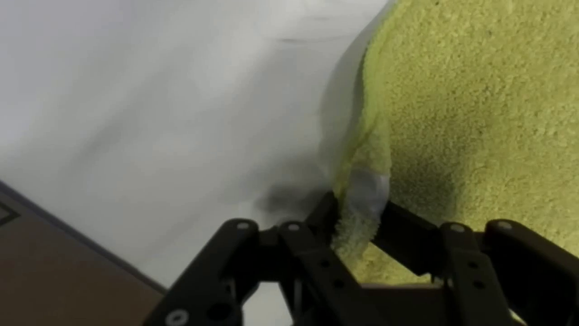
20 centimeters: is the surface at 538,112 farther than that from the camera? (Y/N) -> N
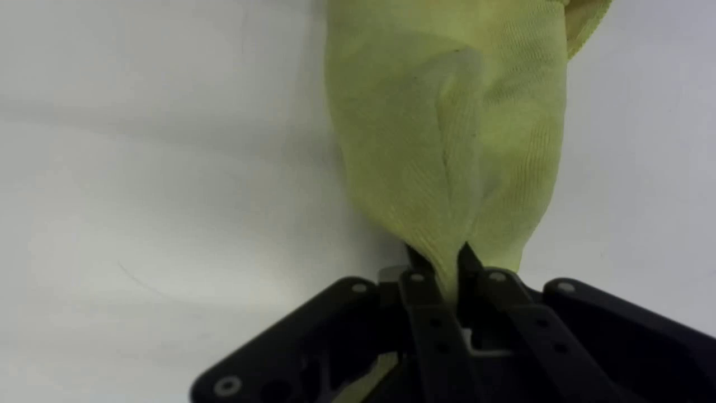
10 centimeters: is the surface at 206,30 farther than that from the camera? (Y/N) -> Y
